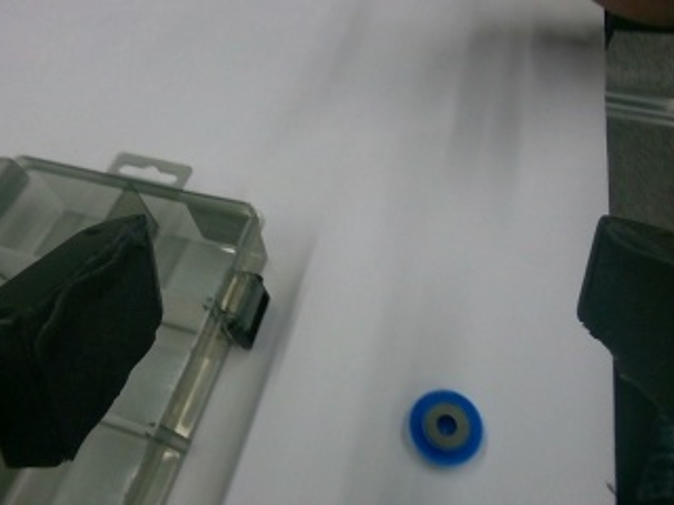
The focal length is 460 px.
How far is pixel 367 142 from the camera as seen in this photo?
274 millimetres

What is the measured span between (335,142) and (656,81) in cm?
122.3

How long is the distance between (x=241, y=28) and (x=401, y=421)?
30.0 centimetres

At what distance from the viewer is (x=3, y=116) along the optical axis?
0.303 m

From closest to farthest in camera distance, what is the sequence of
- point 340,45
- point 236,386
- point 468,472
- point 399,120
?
1. point 468,472
2. point 236,386
3. point 399,120
4. point 340,45

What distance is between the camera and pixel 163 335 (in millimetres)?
215

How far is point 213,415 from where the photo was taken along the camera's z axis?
0.195 metres

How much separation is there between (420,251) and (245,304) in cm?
9.3

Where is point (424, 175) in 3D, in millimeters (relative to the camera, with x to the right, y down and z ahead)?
(49, -43, 258)

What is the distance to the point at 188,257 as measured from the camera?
9.34 inches

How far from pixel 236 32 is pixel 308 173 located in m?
0.153

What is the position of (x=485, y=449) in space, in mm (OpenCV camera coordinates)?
(60, 79, 182)

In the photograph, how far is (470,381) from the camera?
0.197m

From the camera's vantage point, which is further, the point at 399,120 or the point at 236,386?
the point at 399,120

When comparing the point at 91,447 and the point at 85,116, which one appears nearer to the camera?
the point at 91,447

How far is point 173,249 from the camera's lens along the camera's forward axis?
0.789ft

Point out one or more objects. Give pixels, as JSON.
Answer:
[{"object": "blue ring", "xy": [445, 428]}]

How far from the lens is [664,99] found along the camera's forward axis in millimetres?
1089
